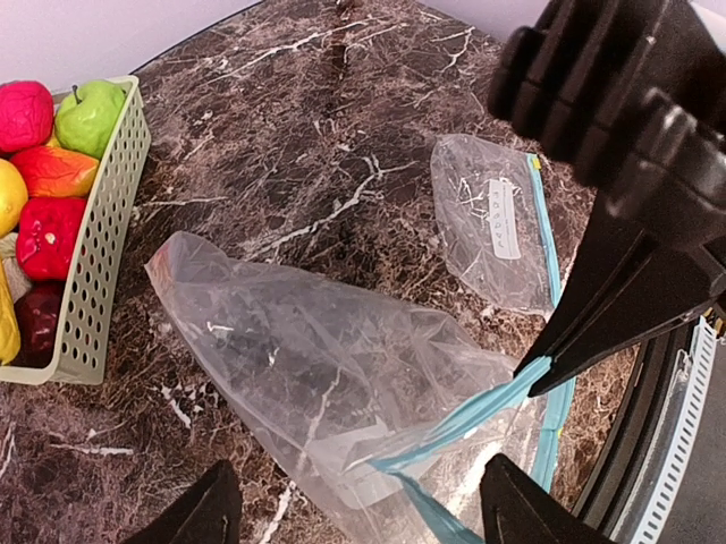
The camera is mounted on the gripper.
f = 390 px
[request] How far away from the viewer does the basket at (111, 204) sit?
[reply] 0.287 metres
[request] Report the depth value at point (58, 146).
[reply] 0.278 metres
[request] Which is closer to the camera if you compare point (82, 400) and point (159, 229)?
[reply] point (82, 400)
[request] Tell me how far into the scene point (496, 329) sits, measured from the camera.
[reply] 0.321 metres
